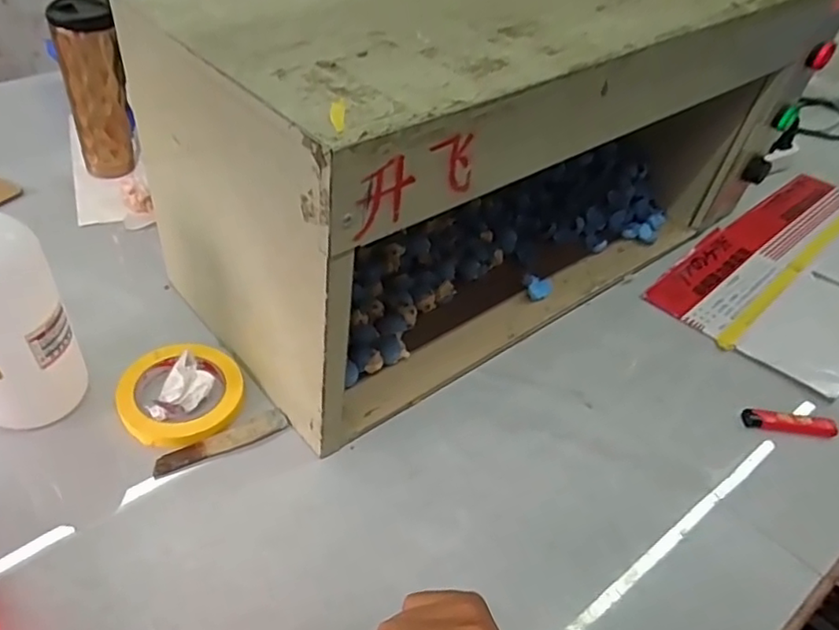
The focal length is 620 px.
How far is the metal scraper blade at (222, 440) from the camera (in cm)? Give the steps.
Opposite edges: (153, 473), (284, 417)
Physical span ≈ 12.3 cm
Apparent span = √((284 − 153)² + (473 − 417)²) = 142 px
Distance from the camera = focal length × physical span / apparent span = 620 × 12.3 / 142 = 53.7 cm
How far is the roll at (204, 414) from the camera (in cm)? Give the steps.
Opposite edges: (114, 395), (244, 395)
Physical span ≈ 11.7 cm
Apparent span = 244 − 114 = 130 px
Distance from the camera = focal length × physical span / apparent span = 620 × 11.7 / 130 = 55.8 cm
